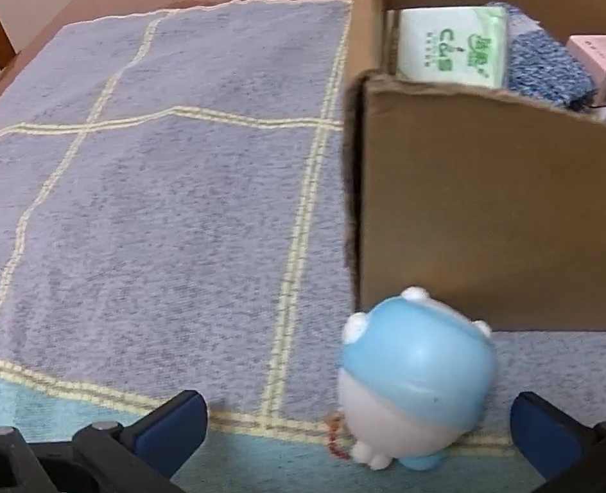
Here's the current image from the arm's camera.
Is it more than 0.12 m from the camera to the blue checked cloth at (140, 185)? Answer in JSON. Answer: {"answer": true}
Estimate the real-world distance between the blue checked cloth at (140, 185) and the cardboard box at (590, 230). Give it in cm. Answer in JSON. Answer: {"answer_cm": 19}
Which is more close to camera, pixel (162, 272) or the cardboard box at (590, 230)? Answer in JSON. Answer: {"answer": "cardboard box at (590, 230)"}
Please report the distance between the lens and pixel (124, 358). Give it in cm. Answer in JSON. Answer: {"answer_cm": 17}
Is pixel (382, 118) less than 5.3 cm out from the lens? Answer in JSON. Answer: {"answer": false}
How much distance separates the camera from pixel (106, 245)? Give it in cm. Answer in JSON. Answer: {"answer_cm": 21}
